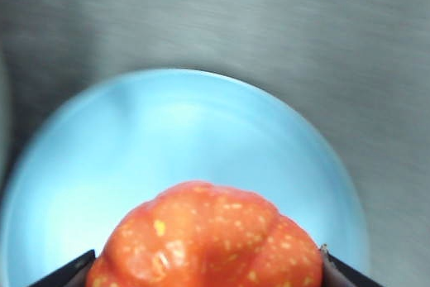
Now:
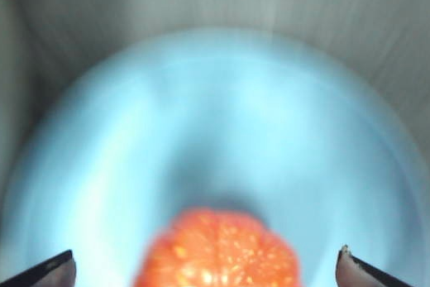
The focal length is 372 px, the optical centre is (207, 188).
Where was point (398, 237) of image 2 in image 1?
[327, 221]
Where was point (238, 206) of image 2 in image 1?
hidden
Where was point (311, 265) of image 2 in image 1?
hidden
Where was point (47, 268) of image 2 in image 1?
on the gripper
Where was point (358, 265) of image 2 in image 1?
on the gripper
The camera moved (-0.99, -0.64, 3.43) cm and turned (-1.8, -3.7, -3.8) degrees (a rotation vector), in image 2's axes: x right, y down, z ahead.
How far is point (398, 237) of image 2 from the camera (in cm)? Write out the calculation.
In image 1: (327, 221)
Lens distortion: small
With the camera's turn undone = (327, 221) rotated by (1.8, 3.7, 3.8) degrees = (352, 219)
Parallax in x = 352 − 398 = -46 px
Pixels from centre = 352 − 207 = 145 px
Depth = (focal length × move right − pixels from centre × move ahead) / parallax = (372 × (-0.99) − 145 × 3.43) / (-46) = (-368.28 − 497.35) / (-46) = -865.63 / (-46) = 18.8 cm
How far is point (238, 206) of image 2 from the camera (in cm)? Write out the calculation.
In image 1: hidden, so can't triangulate
Estimated depth ≈ 20.2 cm
